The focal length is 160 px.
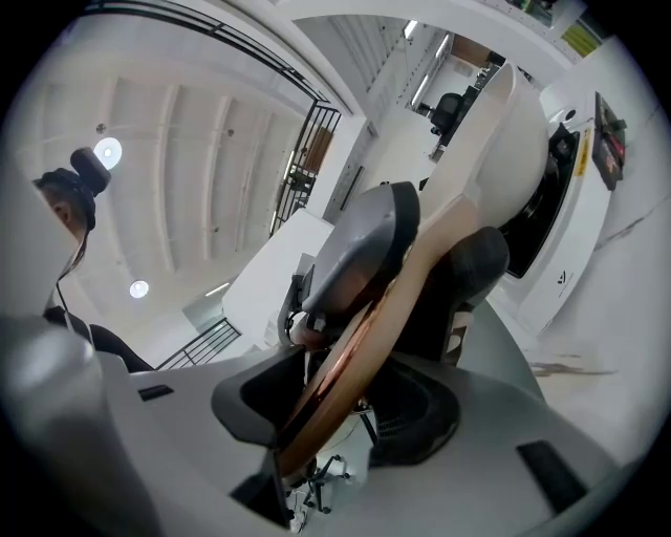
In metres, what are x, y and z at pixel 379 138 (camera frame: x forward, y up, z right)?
(3.153, 3.181, 1.040)

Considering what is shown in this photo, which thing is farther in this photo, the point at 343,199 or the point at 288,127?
the point at 288,127

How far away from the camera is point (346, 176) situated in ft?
10.582

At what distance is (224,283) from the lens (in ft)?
20.148

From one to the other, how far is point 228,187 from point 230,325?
4578 millimetres

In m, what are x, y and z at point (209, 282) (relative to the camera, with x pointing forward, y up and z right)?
(5.594, -0.548, -5.315)

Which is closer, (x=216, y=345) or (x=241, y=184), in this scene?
(x=216, y=345)

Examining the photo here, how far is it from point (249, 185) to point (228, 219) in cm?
152.5

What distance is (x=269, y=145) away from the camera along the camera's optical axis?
4.587m

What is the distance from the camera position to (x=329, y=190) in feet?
9.864

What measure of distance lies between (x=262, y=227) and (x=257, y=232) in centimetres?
35.3

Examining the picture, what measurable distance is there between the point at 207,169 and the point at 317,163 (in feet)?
11.540

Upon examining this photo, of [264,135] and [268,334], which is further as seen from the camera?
[264,135]

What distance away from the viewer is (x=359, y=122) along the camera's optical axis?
88.83 inches

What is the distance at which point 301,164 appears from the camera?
10.473 feet

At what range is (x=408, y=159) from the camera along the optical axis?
122.88 inches

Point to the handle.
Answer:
(420, 273)

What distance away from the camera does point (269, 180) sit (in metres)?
5.727
